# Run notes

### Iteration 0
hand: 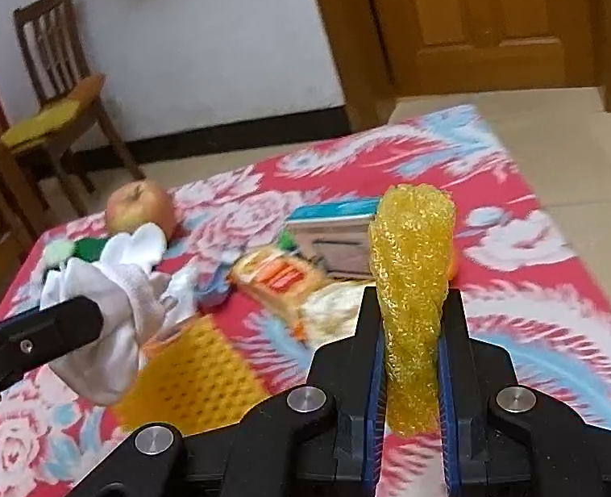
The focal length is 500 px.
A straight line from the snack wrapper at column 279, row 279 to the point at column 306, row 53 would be 144 centimetres long.

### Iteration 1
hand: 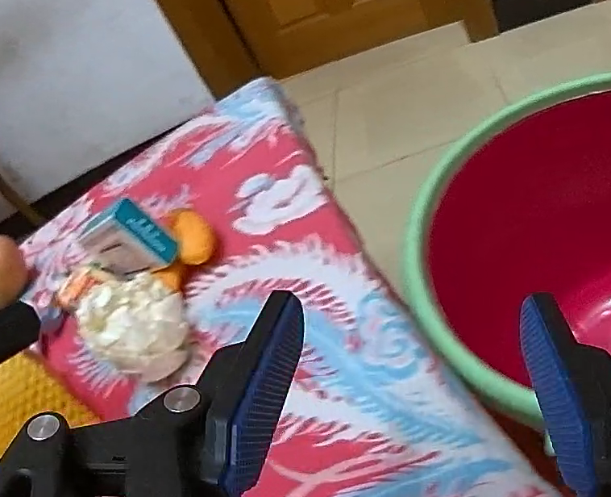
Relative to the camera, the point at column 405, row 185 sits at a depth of 116 centimetres.
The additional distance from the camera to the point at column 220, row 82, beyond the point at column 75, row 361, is 131 centimetres.

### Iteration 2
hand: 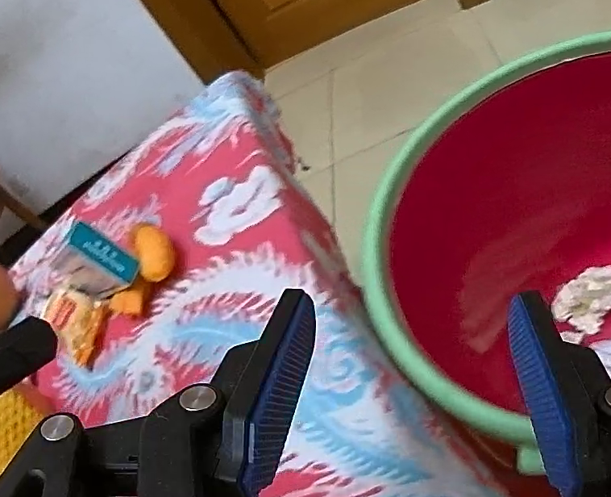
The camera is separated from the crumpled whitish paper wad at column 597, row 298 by 38 centimetres.
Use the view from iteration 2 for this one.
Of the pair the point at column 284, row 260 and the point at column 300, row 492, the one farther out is the point at column 284, row 260.
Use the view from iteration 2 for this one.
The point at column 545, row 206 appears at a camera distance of 35 centimetres.
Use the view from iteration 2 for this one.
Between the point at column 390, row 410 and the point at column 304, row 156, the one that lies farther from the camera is the point at column 304, row 156.
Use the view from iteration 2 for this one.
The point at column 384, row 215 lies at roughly 28 centimetres from the camera.
